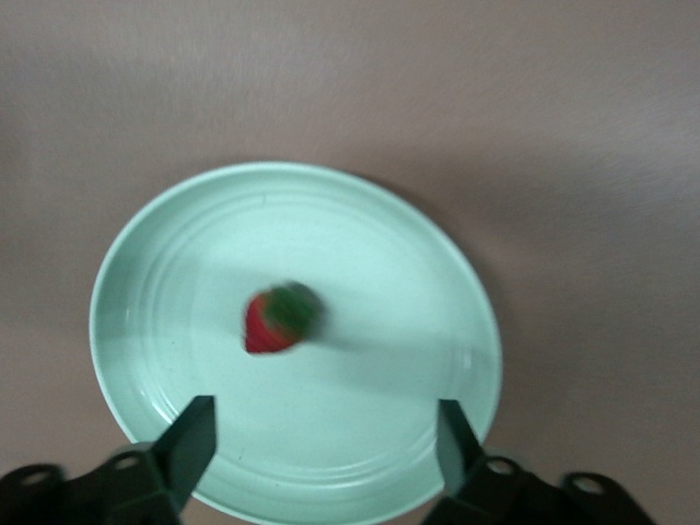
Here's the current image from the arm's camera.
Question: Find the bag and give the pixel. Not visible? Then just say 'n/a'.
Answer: n/a

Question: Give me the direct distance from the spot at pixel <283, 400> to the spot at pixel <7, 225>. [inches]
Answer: approx. 6.9 inches

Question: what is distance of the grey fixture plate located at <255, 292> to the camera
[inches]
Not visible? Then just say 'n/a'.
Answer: n/a

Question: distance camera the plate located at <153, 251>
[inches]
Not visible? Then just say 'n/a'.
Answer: approx. 8.1 inches

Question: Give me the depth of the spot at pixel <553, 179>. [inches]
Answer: approx. 7.4 inches

